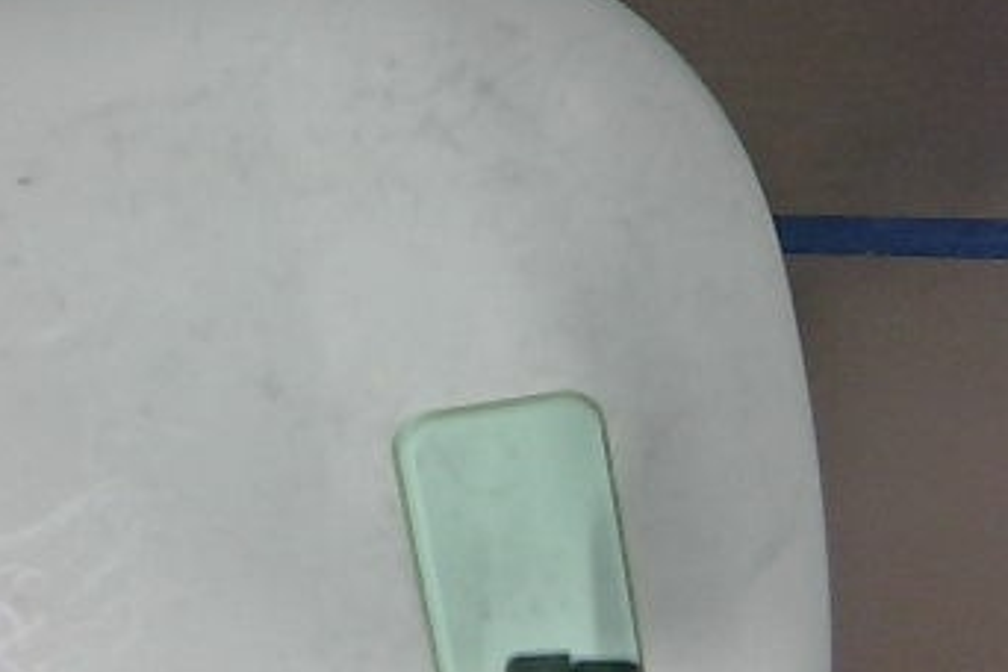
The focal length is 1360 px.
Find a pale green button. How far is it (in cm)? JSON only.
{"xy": [508, 490], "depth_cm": 16.6}
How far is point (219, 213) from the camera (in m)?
0.163
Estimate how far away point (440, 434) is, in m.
0.165
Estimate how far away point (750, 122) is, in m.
0.338
